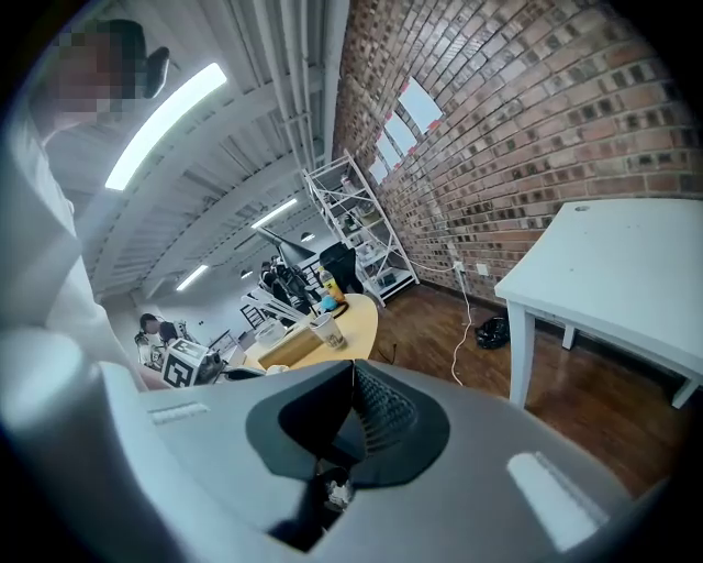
> Compute the depth of the point at (398,250) in camera coordinates. In feet, please. No need to be exact. Tell me briefly.
About 7 ft from the camera.
> which is deeper the point at (430,233) or the point at (282,172)
Answer in a sentence.
That would be the point at (282,172).
> Is the camera closer to the point at (288,211) than to the point at (405,211)?
No
> So how far away from us is the point at (213,324) in this picture in feet? No need to be exact. Tell me briefly.
Close to 12 ft.
> At what distance from the camera does the point at (449,288) appear in feet? No need to be exact. Answer in a sentence.
It's 5 ft away.
> The point at (405,211) to the point at (288,211), how far in feet? No need to be exact. Answer in a sentence.
It comes to 11 ft.
